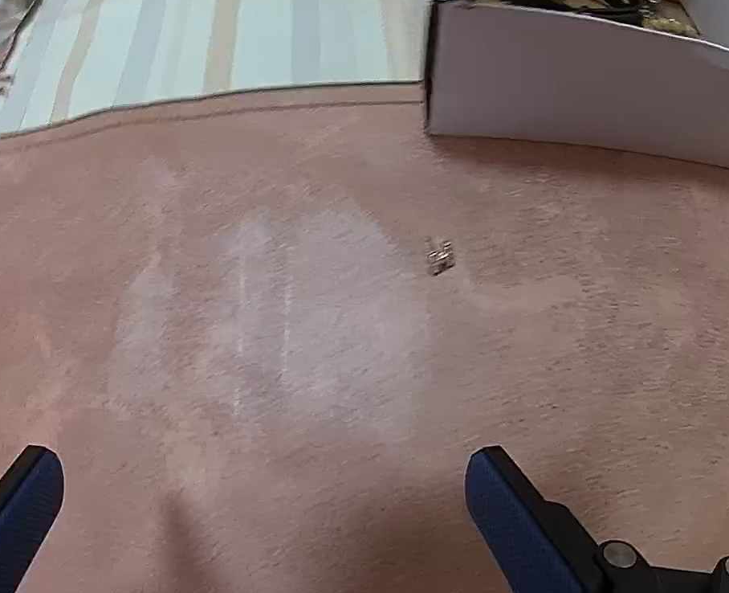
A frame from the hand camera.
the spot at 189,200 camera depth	18.4 cm.
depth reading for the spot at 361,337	16.7 cm.
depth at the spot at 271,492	15.3 cm.
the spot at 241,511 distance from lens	15.1 cm.
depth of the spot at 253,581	14.4 cm.
